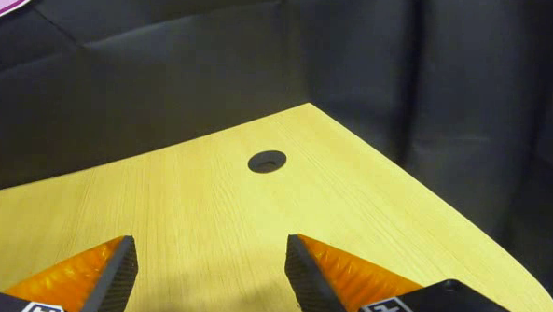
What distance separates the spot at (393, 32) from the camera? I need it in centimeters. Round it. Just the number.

49

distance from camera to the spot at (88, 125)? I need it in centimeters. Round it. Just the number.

41

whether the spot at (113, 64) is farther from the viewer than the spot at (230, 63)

nope

